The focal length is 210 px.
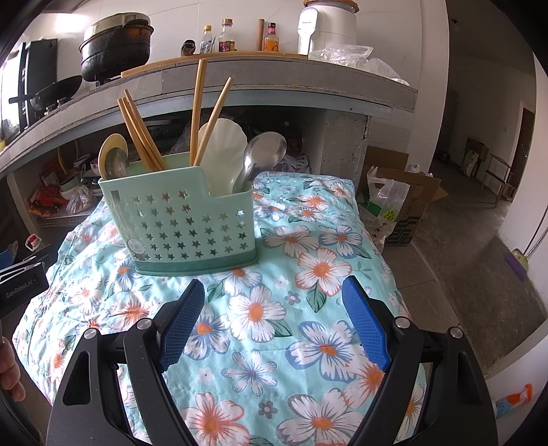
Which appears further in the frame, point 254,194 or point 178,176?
point 254,194

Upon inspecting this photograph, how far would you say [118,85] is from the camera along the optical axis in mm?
299

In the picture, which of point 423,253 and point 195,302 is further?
point 423,253

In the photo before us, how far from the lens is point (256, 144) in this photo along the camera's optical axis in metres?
0.231

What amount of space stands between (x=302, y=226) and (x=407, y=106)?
435mm

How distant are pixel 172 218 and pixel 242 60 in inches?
13.59

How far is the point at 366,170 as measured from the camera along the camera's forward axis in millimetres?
733

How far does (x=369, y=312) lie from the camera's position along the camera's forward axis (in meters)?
0.077

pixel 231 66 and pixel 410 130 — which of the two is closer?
pixel 231 66

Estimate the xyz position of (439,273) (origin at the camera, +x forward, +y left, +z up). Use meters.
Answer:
(0.906, -0.970, -0.268)

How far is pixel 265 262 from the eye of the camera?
0.273m

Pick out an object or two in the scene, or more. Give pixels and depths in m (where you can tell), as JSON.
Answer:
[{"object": "floral cloth", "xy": [308, 309], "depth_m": 0.220}, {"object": "black pot", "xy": [114, 44]}, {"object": "metal spoon", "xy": [263, 150], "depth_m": 0.231}, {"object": "white rice paddle", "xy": [223, 154], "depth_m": 0.239}, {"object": "small wooden-rimmed spoon", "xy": [113, 157], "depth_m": 0.183}, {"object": "mint-green utensil caddy", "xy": [181, 226], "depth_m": 0.218}]

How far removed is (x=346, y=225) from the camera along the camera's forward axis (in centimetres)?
33.3

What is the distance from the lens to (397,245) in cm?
107.7

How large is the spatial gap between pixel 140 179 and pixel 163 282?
13.9 cm

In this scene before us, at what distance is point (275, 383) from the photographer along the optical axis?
0.526 ft

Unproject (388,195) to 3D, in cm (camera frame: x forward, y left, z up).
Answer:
(60.9, -38.3, 10.4)

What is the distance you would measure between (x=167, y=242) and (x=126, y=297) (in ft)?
0.335
